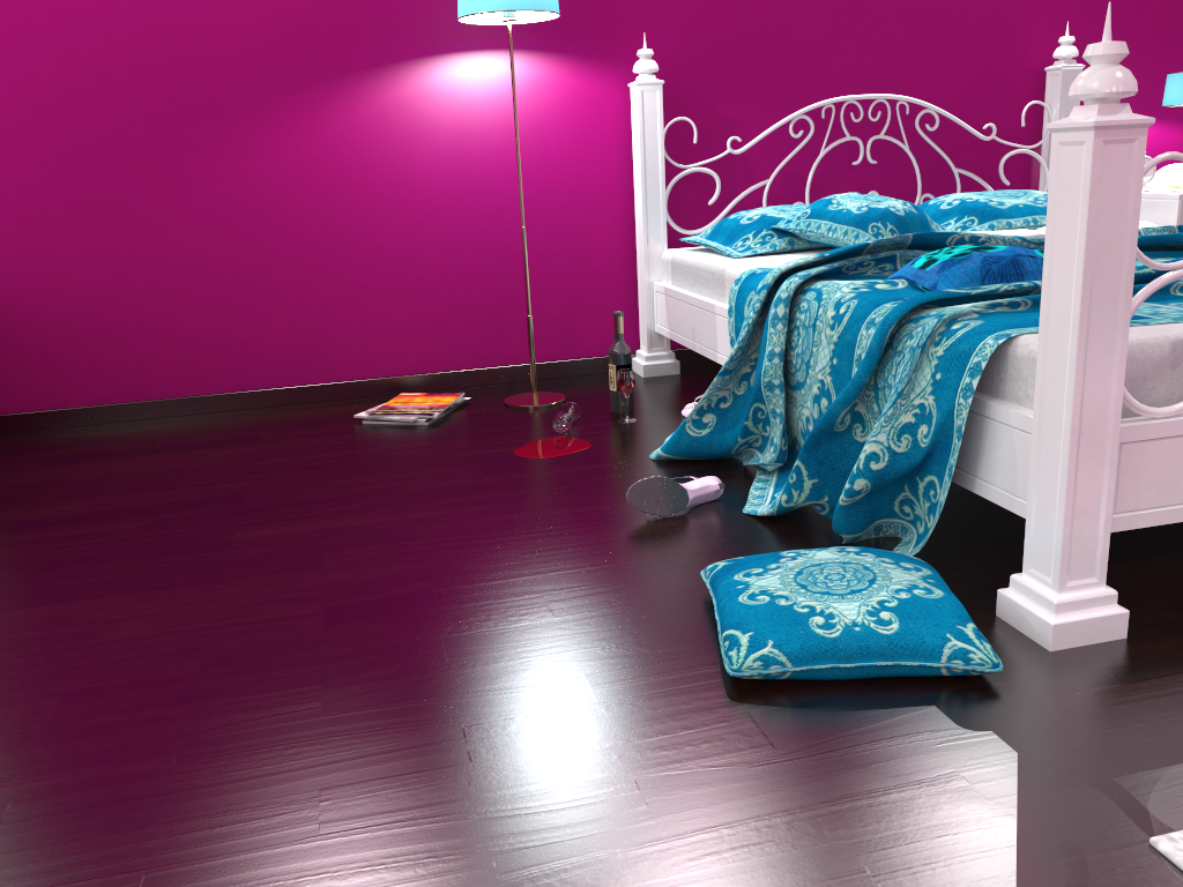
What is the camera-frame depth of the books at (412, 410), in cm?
327.6
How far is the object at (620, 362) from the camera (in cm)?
312.2
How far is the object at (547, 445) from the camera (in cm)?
280.2
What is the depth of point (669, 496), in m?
2.226
